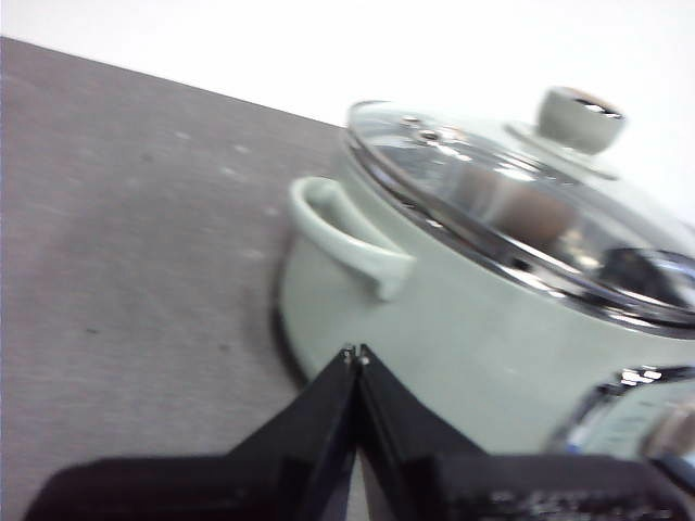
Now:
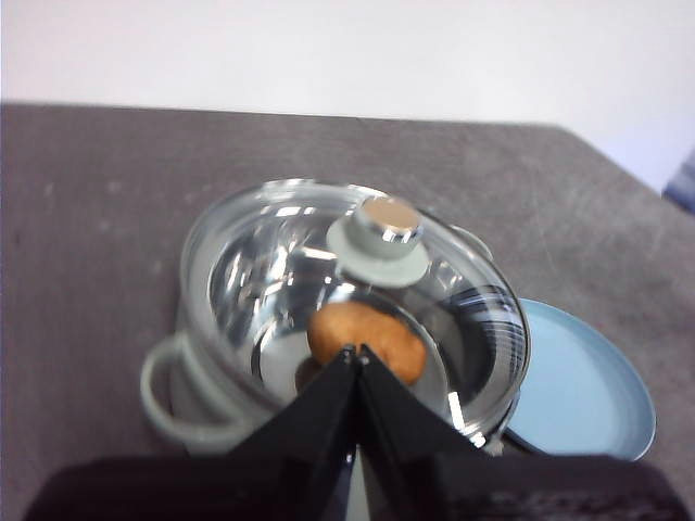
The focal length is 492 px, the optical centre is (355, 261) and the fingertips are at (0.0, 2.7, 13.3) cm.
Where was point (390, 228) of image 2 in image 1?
[594, 102]
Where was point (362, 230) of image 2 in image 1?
[558, 103]
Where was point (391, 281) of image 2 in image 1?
[582, 163]
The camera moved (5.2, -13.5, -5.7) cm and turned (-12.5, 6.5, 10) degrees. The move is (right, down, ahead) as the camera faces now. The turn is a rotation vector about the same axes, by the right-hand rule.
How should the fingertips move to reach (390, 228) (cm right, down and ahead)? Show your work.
Match in image 1: (594, 102)
Lens distortion: small
With the camera's turn undone = (594, 102) rotated by (12.5, -6.5, -10) degrees = (508, -55)
Parallax in y = -55 − 228 = -283 px
Pixels from centre = -55 − 261 = -316 px
Depth = (focal length × move down − pixels from centre × move ahead) / parallax = (492 × (-13.5) − (-316) × (-5.7)) / (-283) = (-6642 − 1801.2) / (-283) = -8443.2 / (-283) = 29.8 cm
Right of the camera = (x − centre x) × depth / focal length = (390 − 355) × 29.8 / 492 = 2.1 cm
Down from the camera = (y − centre y) × depth / focal length = (228 − 261) × 29.8 / 492 = -2.0 cm
From the fingertips = (right, down, depth) − fingertips = (2.1, -2.0, 29.8) − (0.0, 2.7, 13.3) = (2.1, -4.7, 16.5) cm
Is that point where the fingertips would close? no
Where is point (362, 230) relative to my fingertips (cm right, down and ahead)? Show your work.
Match in image 1: (558, 103)
Lens distortion: small
With the camera's turn undone = (558, 103) rotated by (12.5, -6.5, -10) degrees = (472, -49)
Parallax in y = -49 − 230 = -279 px
Pixels from centre = -49 − 261 = -310 px
Depth = (focal length × move down − pixels from centre × move ahead) / parallax = (492 × (-13.5) − (-310) × (-5.7)) / (-279) = (-6642 − 1767) / (-279) = -8409 / (-279) = 30.1 cm
Right of the camera = (x − centre x) × depth / focal length = (362 − 355) × 30.1 / 492 = 0.4 cm
Down from the camera = (y − centre y) × depth / focal length = (230 − 261) × 30.1 / 492 = -1.9 cm
From the fingertips = (right, down, depth) − fingertips = (0.4, -1.9, 30.1) − (0.0, 2.7, 13.3) = (0.4, -4.6, 16.8) cm
Is that point where the fingertips would close? no
